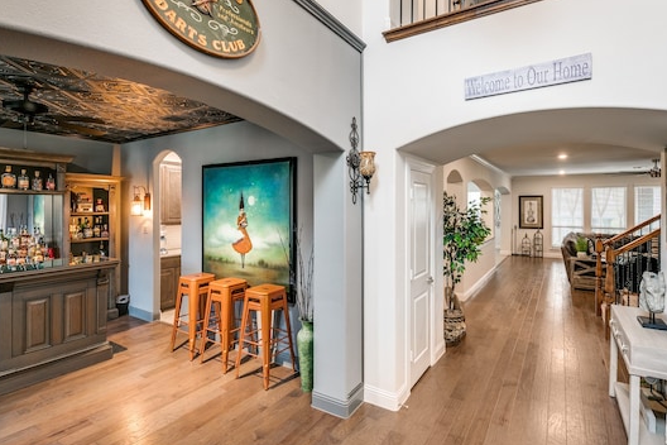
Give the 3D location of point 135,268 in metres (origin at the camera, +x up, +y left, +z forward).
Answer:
(-0.67, 2.94, 5.37)

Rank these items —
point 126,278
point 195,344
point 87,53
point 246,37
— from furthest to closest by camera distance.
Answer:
point 126,278 → point 195,344 → point 246,37 → point 87,53

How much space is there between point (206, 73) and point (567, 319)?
5427mm

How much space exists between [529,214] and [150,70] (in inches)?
468

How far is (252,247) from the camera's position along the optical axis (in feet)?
12.8

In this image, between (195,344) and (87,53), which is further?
(195,344)

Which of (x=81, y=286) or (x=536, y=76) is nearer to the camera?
(x=536, y=76)

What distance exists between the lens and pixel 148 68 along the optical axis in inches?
58.3

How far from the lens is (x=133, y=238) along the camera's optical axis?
5399mm

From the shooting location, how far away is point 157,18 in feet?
4.67

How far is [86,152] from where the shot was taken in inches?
208

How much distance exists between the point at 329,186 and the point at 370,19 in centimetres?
147

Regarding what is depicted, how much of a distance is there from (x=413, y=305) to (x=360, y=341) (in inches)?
22.8

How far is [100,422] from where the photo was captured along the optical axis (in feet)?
9.14

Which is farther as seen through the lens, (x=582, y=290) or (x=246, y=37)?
(x=582, y=290)

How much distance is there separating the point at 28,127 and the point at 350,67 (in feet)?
14.1

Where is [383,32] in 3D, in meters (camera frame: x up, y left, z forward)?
(1.53, -0.41, 2.69)

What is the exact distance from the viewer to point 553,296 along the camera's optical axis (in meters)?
6.05

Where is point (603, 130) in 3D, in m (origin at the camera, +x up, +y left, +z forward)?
(0.67, -1.97, 2.39)

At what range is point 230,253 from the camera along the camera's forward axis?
4093 mm

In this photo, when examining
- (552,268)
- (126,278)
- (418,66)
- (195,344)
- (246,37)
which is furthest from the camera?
(552,268)

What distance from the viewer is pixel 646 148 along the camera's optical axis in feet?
8.66

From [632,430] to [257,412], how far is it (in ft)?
8.32
